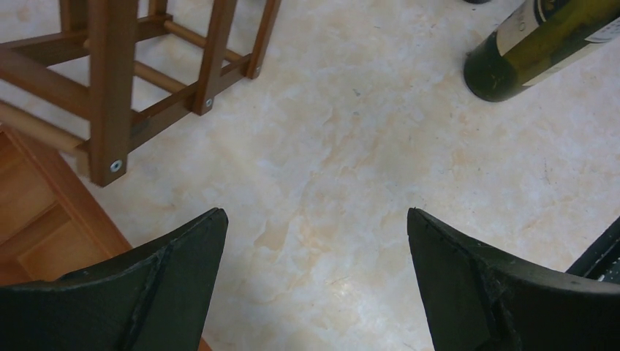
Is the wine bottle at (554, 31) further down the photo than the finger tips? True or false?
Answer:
false
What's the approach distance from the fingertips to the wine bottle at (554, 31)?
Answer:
0.180 metres
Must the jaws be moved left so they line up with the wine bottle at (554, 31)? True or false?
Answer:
false
